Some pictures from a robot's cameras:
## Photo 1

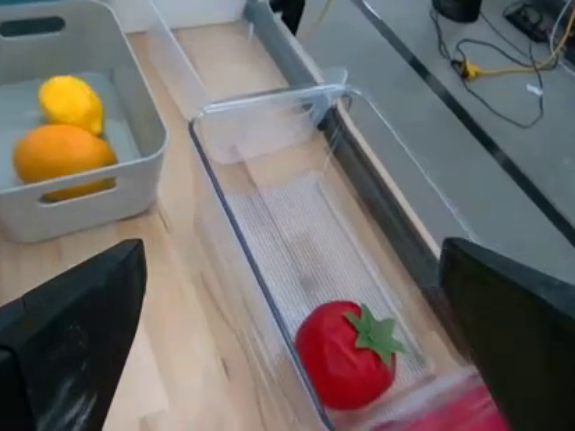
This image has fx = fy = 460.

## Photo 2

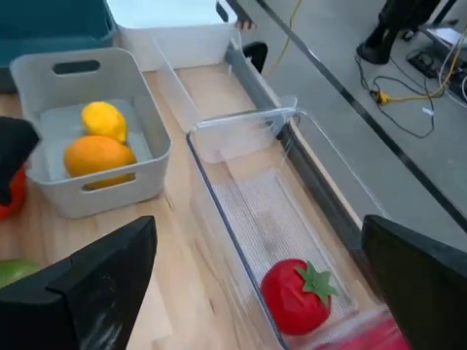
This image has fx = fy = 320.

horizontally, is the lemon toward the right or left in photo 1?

left

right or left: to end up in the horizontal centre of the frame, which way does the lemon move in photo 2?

right

